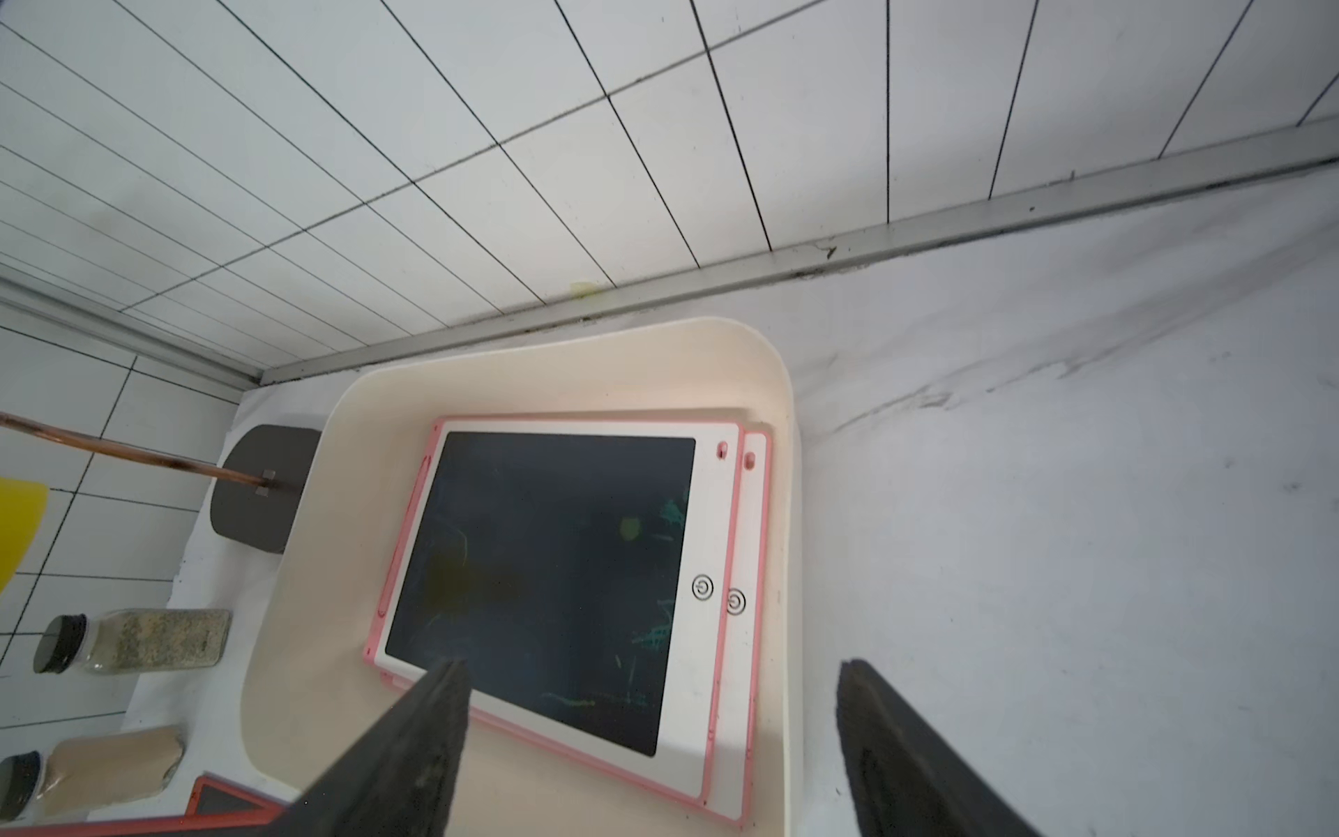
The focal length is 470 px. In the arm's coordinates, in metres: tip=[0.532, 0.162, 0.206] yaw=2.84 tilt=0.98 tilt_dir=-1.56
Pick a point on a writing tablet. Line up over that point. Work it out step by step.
Writing tablet: at (560, 565)
Where the gripper would land: (797, 670)
Offset right in the picture: about -0.144 m
Offset up in the picture: about 0.057 m
Picture right, in the arm's axes = (cos(yaw), sin(yaw)) = (cos(2.84), sin(2.84)) = (-0.955, 0.297)
Picture up, in the arm's axes = (-sin(yaw), cos(yaw)) = (-0.297, -0.955)
Move = offset right * picture right + offset up * picture up = -0.144 * (-0.955, 0.297) + 0.057 * (-0.297, -0.955) = (0.121, -0.097) m
Goal = tip + move = (0.532, 0.162) + (0.121, -0.097) = (0.653, 0.065) m
Distance to move = sqrt(0.121^2 + (-0.097)^2) = 0.155 m
Lined up before moving (within 0.02 m)? 0.155 >= 0.02, so no
